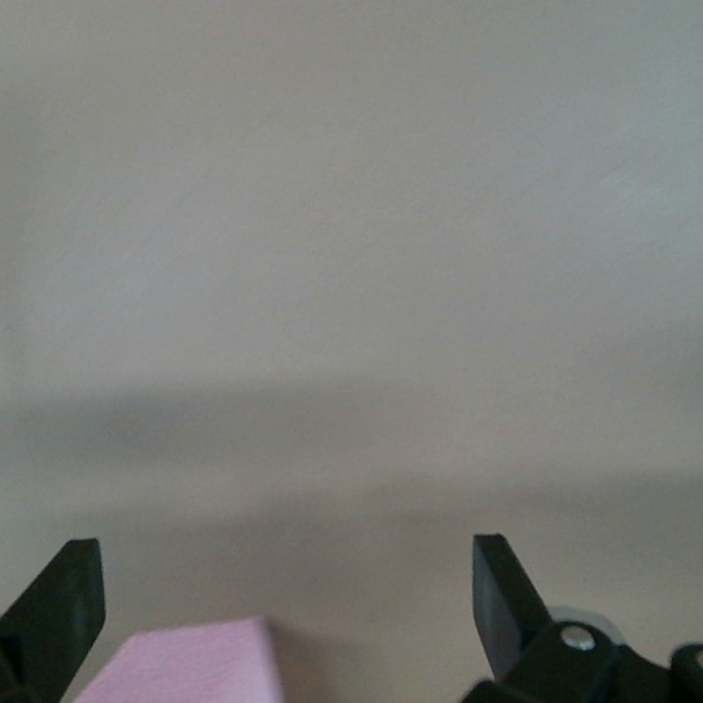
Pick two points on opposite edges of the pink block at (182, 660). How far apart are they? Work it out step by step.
Real size ≈ 7.1 cm
Edges: (109, 660), (274, 660)
Apparent size = 274 - 109 = 165 px
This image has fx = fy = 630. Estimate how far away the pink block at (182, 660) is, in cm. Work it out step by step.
Depth = focal length * real size / apparent size = 630 * 7.1 / 165 = 27.1 cm
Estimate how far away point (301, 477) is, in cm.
26.0
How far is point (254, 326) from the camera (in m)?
0.261
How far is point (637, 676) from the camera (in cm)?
10.0
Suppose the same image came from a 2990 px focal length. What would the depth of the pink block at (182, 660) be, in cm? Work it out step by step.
Depth = focal length * real size / apparent size = 2990 * 7.1 / 165 = 128.7 cm
